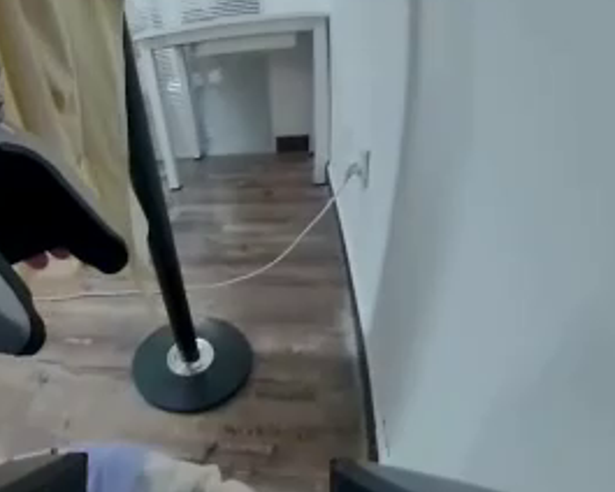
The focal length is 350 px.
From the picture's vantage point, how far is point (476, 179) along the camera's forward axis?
33.0cm

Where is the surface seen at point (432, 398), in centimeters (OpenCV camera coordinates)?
(15.7, 17.6, 40.7)

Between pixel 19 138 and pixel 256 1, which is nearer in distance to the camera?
pixel 19 138

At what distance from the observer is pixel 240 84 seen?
1.965m

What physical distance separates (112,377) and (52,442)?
212 mm

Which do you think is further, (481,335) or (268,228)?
(268,228)

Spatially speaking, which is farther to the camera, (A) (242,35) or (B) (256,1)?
(B) (256,1)

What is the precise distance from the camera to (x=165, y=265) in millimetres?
617

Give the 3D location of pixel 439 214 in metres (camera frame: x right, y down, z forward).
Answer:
(0.156, -0.038, 0.425)

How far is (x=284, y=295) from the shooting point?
1013mm

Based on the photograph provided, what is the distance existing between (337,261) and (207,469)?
3.141 feet

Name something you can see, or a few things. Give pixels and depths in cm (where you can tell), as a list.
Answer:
- stand [189,367]: 73.2 cm
- yellow garment [40,10]

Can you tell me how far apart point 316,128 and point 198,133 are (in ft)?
2.740

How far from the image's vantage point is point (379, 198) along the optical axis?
0.722m

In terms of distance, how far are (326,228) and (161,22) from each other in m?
1.535

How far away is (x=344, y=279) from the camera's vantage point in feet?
3.568

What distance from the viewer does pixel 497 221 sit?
0.293m

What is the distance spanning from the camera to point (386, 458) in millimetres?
529
